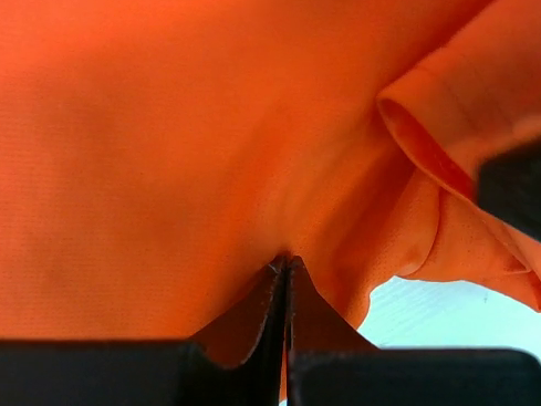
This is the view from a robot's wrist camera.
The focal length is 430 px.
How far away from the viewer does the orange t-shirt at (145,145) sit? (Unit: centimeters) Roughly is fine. 13cm
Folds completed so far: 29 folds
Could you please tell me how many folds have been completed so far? 29 folds
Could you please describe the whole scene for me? A bright orange piece of fabric fills most of the view, with folds and a hemmed edge towards the right. It lies on a pale surface that shows at the lower right. Dark gripper parts are visible along the bottom, with their tips meeting near the cloth, and another dark part shows at the right edge.
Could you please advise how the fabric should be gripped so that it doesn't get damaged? Pinch a fold gently, without yanking.
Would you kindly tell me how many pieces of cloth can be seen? There appears to be one piece of cloth in view.
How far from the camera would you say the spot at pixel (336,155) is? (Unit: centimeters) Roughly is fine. 14cm
